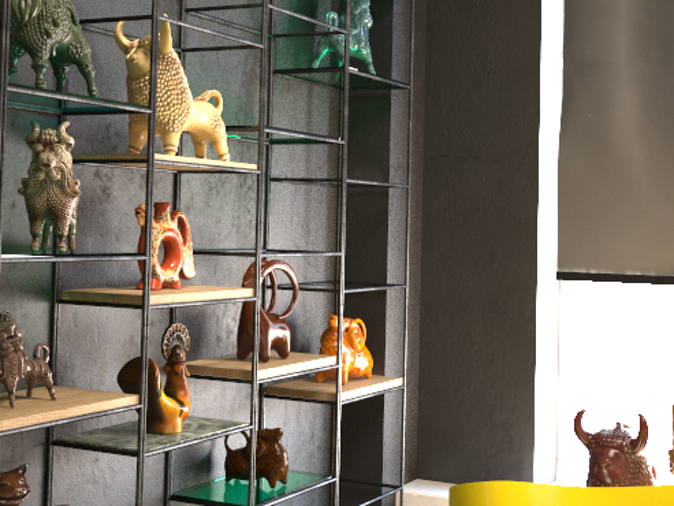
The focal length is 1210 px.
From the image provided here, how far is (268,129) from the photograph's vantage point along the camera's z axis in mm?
3238

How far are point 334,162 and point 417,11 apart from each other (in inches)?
25.7

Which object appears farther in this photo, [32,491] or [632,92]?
[632,92]

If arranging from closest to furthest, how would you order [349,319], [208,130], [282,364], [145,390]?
[145,390] → [208,130] → [282,364] → [349,319]

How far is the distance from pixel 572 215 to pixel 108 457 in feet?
6.12

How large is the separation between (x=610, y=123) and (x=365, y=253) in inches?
37.2

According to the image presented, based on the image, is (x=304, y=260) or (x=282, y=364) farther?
(x=304, y=260)

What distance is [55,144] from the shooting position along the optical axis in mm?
2512

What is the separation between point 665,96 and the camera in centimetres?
404

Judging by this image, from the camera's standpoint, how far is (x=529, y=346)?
426 cm

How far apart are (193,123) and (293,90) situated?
916 mm

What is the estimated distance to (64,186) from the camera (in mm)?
2536

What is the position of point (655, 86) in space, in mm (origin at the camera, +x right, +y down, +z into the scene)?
(1071, -559, 4062)

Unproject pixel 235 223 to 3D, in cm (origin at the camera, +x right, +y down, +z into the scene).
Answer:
(-30, -9, 362)

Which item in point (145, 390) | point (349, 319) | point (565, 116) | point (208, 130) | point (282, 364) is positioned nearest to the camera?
point (145, 390)

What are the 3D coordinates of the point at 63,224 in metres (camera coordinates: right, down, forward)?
(-0.58, -0.06, 2.56)

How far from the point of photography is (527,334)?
4.26 m

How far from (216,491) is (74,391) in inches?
29.7

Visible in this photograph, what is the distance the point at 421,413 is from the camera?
444cm

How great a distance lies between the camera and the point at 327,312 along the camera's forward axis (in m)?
4.18

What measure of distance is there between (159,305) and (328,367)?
903 millimetres

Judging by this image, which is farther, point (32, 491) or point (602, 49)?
point (602, 49)

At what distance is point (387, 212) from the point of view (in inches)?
164
